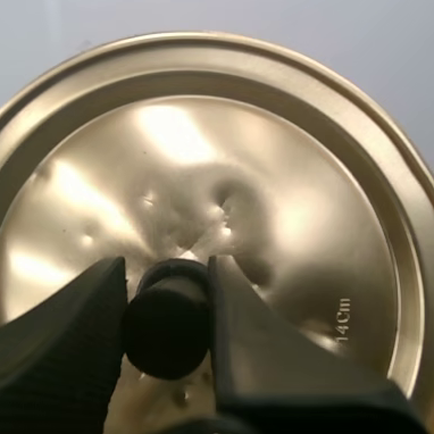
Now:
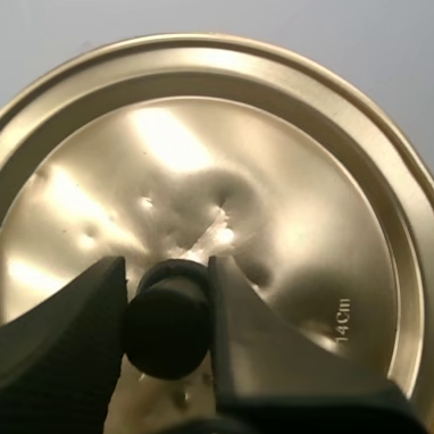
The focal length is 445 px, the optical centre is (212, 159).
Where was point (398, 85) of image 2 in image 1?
[404, 121]
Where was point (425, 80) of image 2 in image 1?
[429, 116]
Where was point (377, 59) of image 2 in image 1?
[384, 97]
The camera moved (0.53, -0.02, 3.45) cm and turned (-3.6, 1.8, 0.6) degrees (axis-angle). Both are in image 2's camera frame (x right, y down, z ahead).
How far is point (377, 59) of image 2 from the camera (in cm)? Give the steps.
Same point in image 1: (384, 97)
Lens distortion: small
Without the rotation = (384, 97) rotated by (3.6, -1.8, -0.6) degrees = (369, 67)
Disparity in x = 369 - 377 = -8 px, too small to triangulate
Depth by eye: about 40.1 cm
